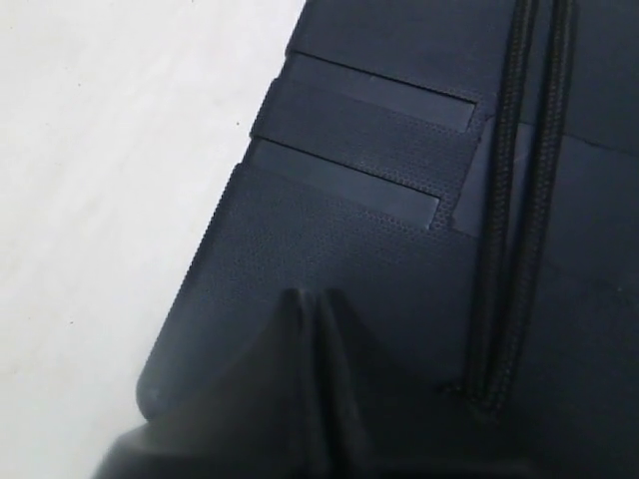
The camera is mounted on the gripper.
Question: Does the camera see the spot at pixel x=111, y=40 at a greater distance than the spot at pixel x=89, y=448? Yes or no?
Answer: Yes

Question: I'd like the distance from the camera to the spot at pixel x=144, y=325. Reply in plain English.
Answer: Along the camera's viewing axis, the spot at pixel x=144, y=325 is 253 millimeters out.

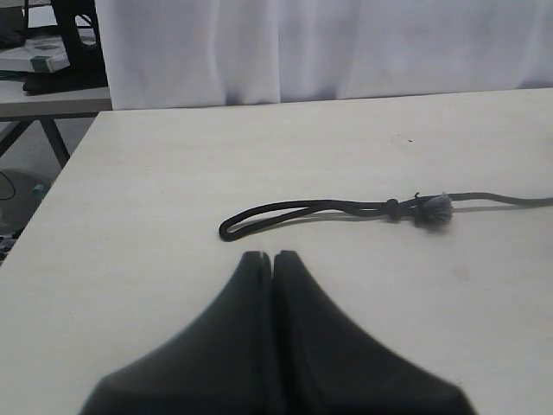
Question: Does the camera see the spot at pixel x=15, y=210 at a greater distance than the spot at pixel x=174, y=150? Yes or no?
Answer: Yes

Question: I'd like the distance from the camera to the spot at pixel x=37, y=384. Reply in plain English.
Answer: Along the camera's viewing axis, the spot at pixel x=37, y=384 is 297 millimeters out.

